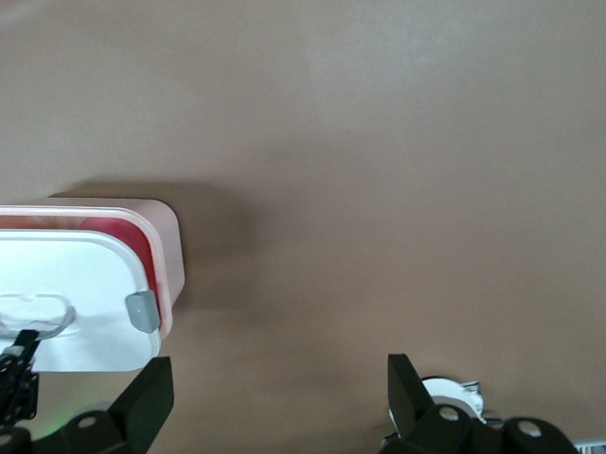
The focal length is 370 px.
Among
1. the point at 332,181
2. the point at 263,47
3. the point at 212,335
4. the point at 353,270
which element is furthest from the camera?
the point at 212,335

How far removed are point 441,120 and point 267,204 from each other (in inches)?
12.54

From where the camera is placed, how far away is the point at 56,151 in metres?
0.635

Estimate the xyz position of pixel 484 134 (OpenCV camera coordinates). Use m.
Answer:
(0.286, -0.150, 0.582)

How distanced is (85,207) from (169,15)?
1.034 feet

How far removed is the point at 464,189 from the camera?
614 mm

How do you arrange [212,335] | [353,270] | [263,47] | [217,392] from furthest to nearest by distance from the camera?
[217,392] → [212,335] → [353,270] → [263,47]

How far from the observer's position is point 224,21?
0.550 m

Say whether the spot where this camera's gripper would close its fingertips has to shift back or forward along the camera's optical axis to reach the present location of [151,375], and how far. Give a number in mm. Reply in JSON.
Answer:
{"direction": "back", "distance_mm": 31}

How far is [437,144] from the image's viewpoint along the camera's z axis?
592 mm

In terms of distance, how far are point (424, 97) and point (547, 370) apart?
1.951 ft

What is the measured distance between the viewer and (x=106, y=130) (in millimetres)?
618

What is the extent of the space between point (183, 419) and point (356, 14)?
0.890 metres

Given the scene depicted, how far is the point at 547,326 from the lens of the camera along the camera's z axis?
27.30 inches

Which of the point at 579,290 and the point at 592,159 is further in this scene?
the point at 579,290

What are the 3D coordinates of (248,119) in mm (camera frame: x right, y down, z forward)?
(-93, -178, 598)

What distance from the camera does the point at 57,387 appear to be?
81.4 cm

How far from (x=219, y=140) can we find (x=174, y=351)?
0.457m

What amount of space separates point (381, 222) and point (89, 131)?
525mm

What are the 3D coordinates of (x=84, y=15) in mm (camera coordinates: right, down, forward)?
(-340, -329, 560)

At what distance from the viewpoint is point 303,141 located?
604 millimetres

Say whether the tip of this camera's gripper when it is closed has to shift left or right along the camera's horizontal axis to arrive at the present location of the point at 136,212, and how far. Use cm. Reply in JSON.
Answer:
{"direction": "left", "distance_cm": 22.9}

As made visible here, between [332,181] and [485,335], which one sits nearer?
[332,181]

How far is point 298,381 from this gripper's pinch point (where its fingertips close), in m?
0.669

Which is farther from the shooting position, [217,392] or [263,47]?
[217,392]

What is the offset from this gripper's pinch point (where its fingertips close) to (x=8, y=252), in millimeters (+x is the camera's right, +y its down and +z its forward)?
(-367, -30, 297)

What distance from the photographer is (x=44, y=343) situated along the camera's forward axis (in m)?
0.508
